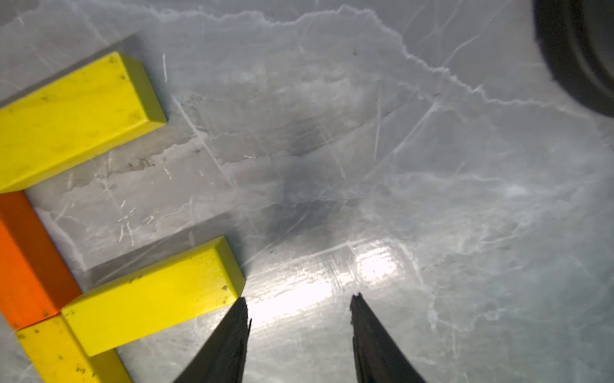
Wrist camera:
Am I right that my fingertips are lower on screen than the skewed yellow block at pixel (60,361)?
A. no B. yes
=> A.
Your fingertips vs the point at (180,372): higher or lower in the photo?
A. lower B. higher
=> B.
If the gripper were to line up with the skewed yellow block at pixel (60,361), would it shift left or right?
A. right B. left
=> B.
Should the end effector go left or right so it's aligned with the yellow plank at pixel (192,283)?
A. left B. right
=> A.
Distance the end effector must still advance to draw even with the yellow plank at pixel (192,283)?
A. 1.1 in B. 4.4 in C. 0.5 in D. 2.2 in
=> C.
